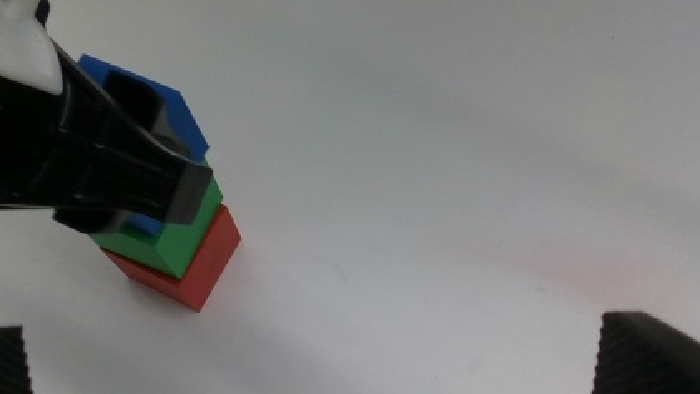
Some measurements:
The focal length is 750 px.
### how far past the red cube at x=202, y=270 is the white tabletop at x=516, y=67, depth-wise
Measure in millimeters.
82 mm.

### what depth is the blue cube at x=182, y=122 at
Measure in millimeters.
307 mm.

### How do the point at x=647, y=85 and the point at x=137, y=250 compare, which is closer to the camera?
The point at x=137, y=250.

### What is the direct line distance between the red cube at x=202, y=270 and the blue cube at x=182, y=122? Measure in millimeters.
109 mm.

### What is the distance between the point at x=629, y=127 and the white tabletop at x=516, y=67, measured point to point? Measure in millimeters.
74 mm.

